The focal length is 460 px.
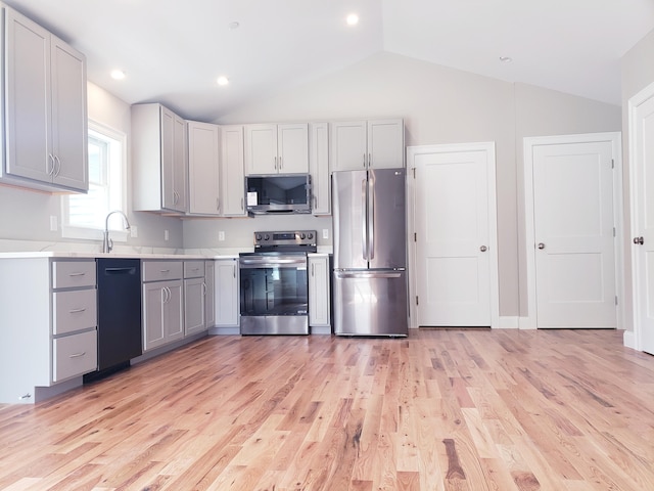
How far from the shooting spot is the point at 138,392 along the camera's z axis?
278cm

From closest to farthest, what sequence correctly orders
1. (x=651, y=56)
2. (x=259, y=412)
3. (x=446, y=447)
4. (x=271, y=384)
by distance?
(x=446, y=447) → (x=259, y=412) → (x=271, y=384) → (x=651, y=56)

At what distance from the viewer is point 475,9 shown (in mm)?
3896

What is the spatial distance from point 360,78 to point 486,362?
136 inches

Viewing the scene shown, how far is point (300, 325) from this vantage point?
189 inches

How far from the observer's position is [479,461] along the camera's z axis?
5.67 ft

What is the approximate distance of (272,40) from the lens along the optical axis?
13.9 ft

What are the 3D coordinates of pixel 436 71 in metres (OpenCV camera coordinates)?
(1.23, -1.95, 5.14)

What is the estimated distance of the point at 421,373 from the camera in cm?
309

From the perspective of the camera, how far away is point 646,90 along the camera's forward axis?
3521 millimetres

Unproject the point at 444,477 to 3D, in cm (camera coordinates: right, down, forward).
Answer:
(41, 81, 161)

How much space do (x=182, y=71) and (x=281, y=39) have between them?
96cm

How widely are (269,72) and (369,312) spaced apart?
270cm

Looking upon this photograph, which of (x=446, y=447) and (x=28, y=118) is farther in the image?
(x=28, y=118)

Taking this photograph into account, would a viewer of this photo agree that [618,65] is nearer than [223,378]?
No

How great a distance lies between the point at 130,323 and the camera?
3342 millimetres

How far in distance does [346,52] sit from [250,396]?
12.4ft

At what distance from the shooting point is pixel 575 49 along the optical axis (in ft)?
13.2

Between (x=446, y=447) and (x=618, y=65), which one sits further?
(x=618, y=65)

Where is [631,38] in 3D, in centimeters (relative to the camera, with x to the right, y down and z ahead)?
(240, -163, 363)

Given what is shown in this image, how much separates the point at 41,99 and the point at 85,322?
1.41 metres

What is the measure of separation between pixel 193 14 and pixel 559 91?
12.3 feet

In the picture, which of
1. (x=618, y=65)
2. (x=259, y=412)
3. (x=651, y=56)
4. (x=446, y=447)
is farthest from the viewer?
(x=618, y=65)
